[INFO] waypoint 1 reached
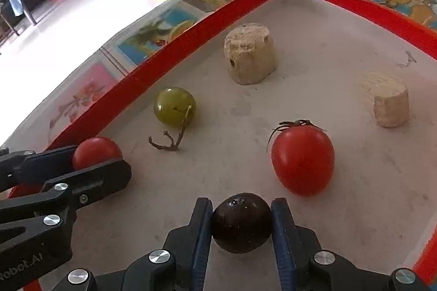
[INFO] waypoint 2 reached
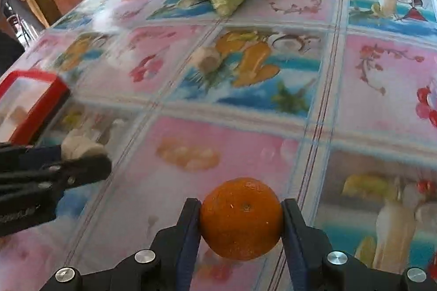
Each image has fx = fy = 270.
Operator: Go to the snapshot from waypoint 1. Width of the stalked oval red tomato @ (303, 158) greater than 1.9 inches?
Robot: No
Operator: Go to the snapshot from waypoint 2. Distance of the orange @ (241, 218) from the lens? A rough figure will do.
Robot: ~4 inches
